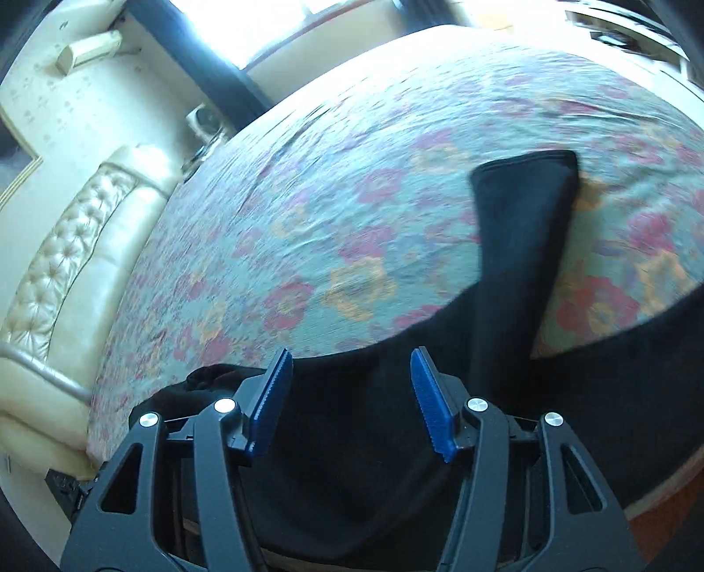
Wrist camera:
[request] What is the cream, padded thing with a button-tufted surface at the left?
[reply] A bed headboard
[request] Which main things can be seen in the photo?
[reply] A bed with a flowery cover, a padded headboard, black cloth, a window, dark curtains and gripper fingers
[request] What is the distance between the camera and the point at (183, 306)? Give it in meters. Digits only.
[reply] 0.479
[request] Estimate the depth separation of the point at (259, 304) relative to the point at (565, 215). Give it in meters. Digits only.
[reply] 0.164
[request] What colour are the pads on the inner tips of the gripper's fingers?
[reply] The pads are blue.
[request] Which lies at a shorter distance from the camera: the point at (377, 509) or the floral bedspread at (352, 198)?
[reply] point at (377, 509)
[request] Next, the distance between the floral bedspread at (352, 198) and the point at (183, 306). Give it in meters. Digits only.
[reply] 0.406
